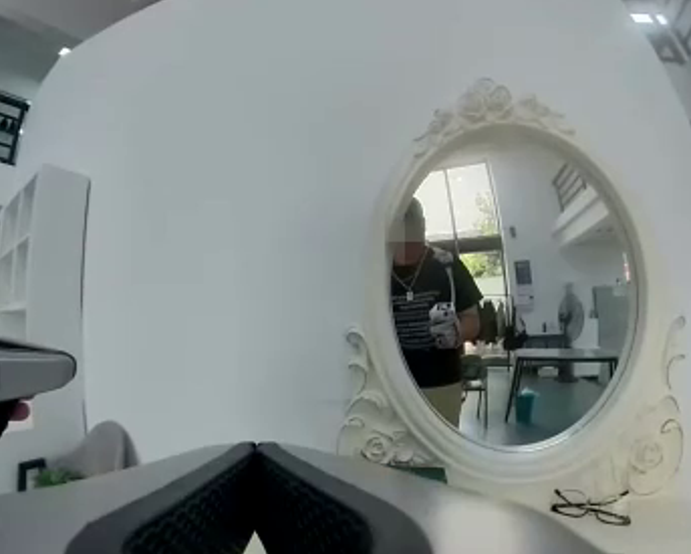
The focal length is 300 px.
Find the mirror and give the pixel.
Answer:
[518,313]

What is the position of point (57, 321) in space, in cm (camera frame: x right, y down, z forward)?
(-114.1, 17.5, 86.3)

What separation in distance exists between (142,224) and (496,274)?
101.5 cm

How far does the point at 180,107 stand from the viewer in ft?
2.84

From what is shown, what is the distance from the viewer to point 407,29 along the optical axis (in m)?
0.64

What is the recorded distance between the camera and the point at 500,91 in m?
0.51

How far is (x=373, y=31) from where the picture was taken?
66.5 cm

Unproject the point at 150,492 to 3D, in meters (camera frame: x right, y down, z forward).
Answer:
(-0.049, 0.059, 0.059)

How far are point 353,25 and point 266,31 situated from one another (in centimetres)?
29.2

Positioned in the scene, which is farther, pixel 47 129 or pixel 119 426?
pixel 47 129

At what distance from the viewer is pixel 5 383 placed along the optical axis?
0.342 feet

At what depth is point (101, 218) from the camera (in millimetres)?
967

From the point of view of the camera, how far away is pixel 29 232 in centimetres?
80.5

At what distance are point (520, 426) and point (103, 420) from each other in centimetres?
131.8

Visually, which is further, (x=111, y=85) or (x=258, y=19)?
(x=111, y=85)

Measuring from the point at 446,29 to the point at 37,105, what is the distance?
3.37 meters

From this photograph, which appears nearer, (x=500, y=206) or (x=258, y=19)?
(x=500, y=206)

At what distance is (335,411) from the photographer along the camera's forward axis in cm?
60.4
